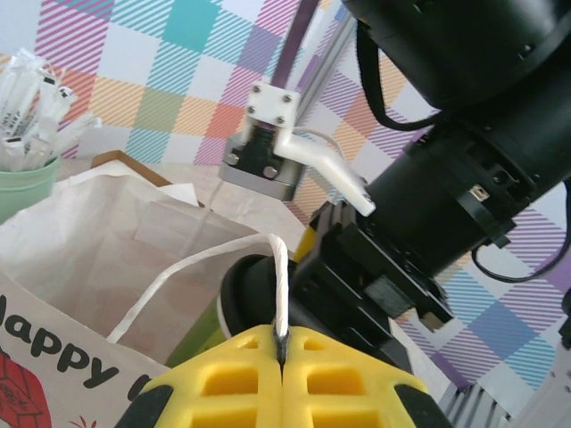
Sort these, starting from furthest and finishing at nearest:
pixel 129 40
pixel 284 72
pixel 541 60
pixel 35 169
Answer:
pixel 129 40, pixel 35 169, pixel 284 72, pixel 541 60

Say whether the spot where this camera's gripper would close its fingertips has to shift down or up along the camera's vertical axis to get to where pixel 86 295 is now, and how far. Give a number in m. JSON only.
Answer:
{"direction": "down", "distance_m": 0.028}

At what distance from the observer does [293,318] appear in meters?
0.138

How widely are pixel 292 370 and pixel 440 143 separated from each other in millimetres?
128

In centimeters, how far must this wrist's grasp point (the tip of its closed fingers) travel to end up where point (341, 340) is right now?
5.6

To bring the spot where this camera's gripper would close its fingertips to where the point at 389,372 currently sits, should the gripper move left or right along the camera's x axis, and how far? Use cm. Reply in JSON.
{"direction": "right", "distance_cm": 2.1}

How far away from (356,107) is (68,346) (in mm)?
835

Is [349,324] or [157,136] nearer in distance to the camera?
[349,324]

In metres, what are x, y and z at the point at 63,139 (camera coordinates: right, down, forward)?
(-0.230, -0.080, 0.368)

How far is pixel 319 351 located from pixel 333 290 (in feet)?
0.221

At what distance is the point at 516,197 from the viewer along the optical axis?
144 mm

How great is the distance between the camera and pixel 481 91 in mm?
125

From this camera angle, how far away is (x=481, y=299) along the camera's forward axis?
0.715 metres

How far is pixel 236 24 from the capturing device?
0.672 meters

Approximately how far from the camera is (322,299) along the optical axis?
0.471ft

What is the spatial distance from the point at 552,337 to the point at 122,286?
0.751 metres

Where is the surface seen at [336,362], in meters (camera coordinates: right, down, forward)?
(0.012, 0.030, 0.072)

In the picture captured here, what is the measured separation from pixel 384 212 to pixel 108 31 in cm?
56.5

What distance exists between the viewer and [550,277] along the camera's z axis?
0.642 meters

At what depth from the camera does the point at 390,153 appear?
82.4 cm

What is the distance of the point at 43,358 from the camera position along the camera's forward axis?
6.38 inches

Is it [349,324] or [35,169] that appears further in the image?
[35,169]

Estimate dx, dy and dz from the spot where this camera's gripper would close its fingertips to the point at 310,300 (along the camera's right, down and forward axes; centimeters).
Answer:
(1.1, 0.0, 5.2)

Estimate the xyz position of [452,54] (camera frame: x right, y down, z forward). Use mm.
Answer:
(59, -55, 118)

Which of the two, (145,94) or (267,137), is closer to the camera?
(267,137)

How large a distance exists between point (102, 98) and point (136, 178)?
0.457 meters

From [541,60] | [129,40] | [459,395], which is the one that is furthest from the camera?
[459,395]
